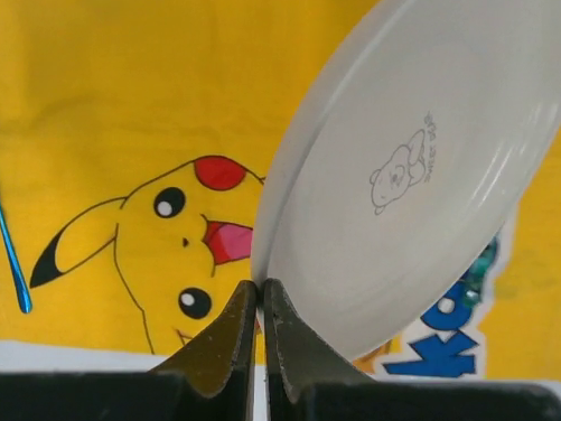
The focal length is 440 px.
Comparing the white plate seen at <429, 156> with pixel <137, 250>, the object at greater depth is pixel <137, 250>.
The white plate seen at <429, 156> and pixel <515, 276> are 0.190 m apart.
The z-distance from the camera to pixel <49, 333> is 0.387 m.
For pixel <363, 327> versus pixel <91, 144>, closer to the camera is pixel <363, 327>.
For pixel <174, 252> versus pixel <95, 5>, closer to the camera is pixel <95, 5>.
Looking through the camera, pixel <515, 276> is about 0.323 m away.
